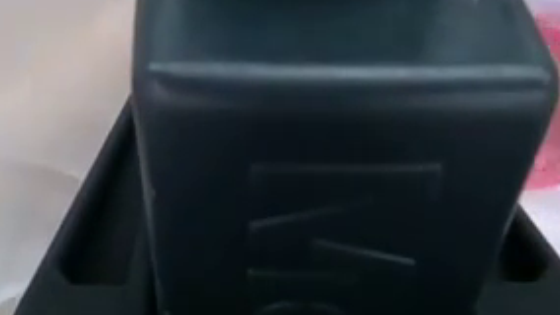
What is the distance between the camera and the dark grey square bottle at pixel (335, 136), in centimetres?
5.5 centimetres
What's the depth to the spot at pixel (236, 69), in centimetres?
5.2 centimetres
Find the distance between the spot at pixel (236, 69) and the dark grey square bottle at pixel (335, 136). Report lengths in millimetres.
10 millimetres
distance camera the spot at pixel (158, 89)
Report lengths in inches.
2.0 inches
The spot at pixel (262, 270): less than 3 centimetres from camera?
Nope
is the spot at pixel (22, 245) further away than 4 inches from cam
Yep
